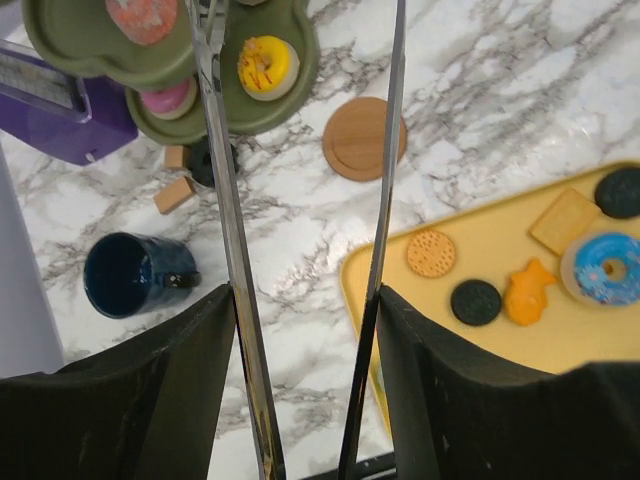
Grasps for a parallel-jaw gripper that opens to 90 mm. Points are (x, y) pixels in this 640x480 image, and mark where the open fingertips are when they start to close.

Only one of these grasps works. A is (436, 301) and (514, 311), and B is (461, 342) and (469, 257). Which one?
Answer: B

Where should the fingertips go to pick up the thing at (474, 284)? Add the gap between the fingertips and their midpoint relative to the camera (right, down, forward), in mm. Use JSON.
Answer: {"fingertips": [[461, 269], [485, 334]], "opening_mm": 67, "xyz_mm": [148, 56, 384]}

